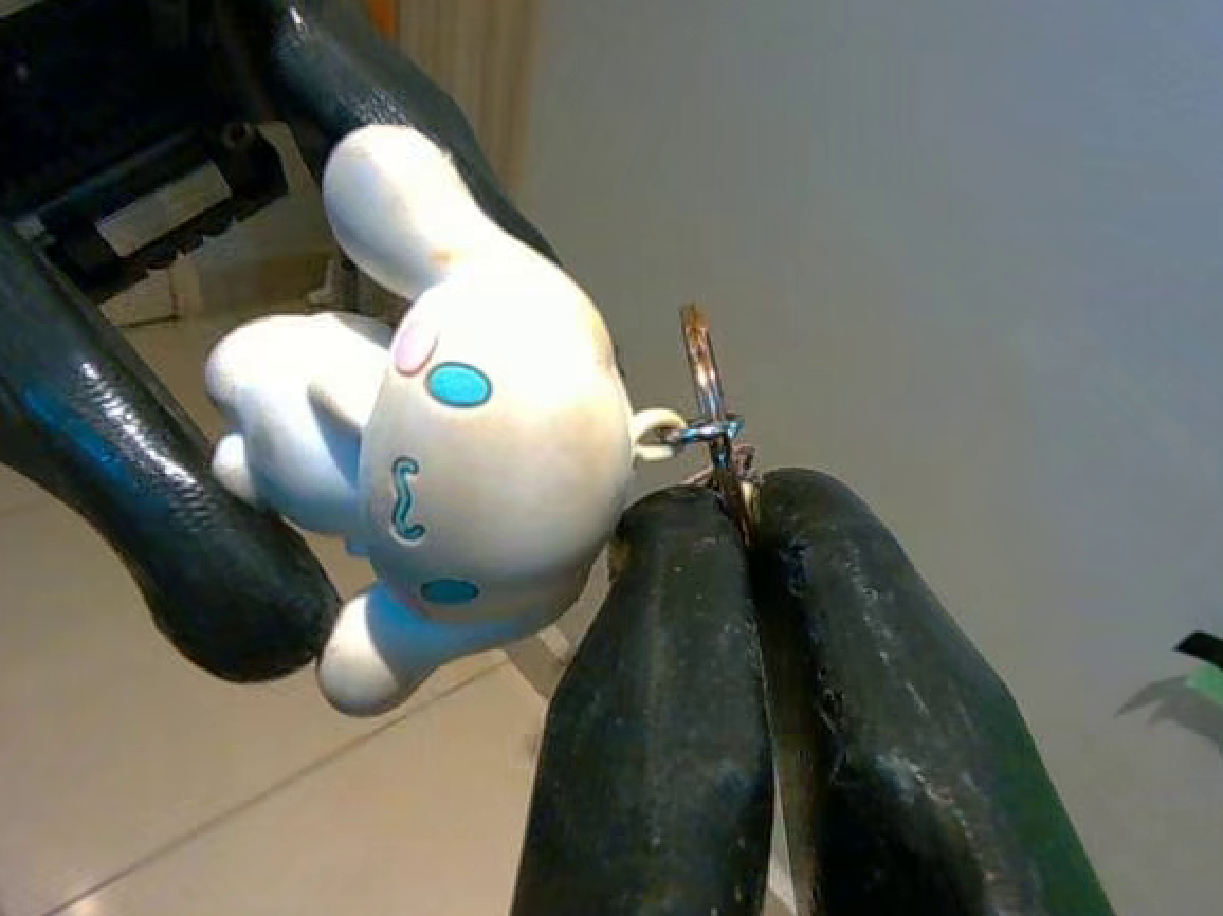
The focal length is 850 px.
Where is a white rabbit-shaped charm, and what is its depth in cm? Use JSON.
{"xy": [455, 451], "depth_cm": 8.1}
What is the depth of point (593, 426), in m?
0.085
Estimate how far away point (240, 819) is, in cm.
81.6
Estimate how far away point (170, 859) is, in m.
0.790
